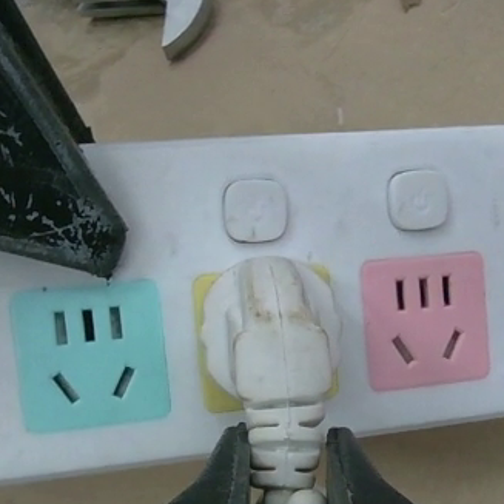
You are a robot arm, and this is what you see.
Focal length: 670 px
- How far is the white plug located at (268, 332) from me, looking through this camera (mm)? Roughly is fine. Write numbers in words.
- one hundred thirty-four millimetres
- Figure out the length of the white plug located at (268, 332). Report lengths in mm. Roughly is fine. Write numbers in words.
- forty-nine millimetres
